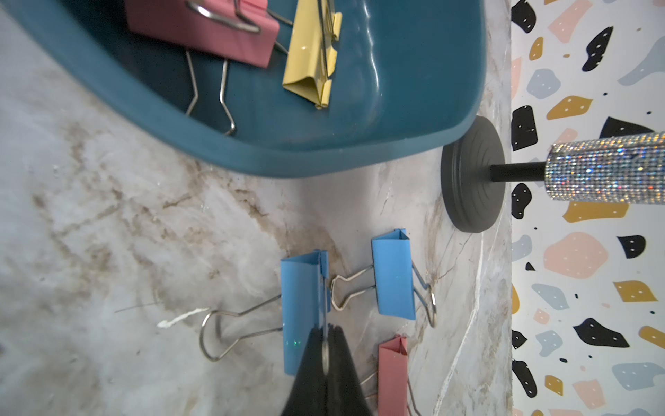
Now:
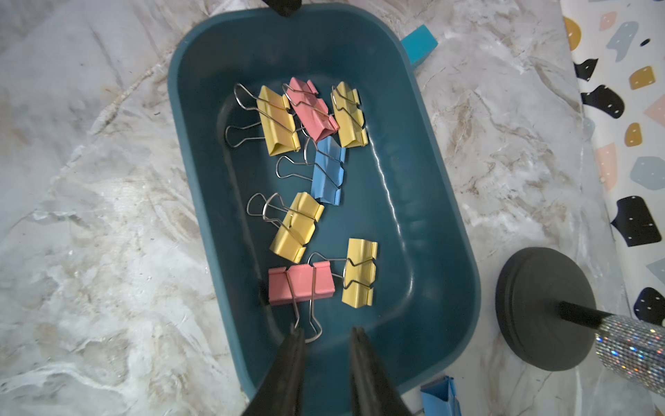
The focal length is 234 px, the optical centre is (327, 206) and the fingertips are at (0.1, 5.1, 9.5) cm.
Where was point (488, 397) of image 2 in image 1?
[426, 255]
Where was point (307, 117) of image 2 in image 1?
out of view
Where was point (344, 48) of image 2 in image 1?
out of view
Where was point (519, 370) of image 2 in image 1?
[449, 233]
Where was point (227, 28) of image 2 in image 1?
out of view
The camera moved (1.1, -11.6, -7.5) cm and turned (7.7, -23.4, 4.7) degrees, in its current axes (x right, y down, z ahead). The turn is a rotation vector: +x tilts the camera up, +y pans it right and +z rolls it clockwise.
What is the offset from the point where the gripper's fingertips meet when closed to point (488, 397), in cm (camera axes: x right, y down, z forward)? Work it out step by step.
Match in image 1: (426, 255)
Lens distortion: small
Corrected for the turn = (426, 255) rotated by (-7.7, 23.4, -4.7) degrees = (589, 296)
Shift in x = 589 - 488 = 101 px
Pixels from centre = 589 - 327 = 262 px
Depth = (focal length * move right - pixels from centre * move ahead) / shift = (234 * 1.1 - 262 * (-7.5)) / 101 = (257.4 - (-1965)) / 101 = 2222.4 / 101 = 22.0 cm
Right of the camera ~ 15.2 cm
Down from the camera ~ 16.8 cm
Offset = (right, down, depth) - fingertips = (15.2, 16.8, 22.0) - (0.1, 5.1, 9.5) = (15.1, 11.7, 12.5) cm
Between the fingers? no
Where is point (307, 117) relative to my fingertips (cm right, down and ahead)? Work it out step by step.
Match in image 1: out of view, so can't triangulate
Depth ~ 20.5 cm
Right of the camera ~ -1.8 cm
Down from the camera ~ -7.3 cm
Offset = (right, down, depth) - fingertips = (-1.8, -7.3, 20.5) - (0.1, 5.1, 9.5) = (-1.9, -12.4, 11.0) cm
Between the fingers? no
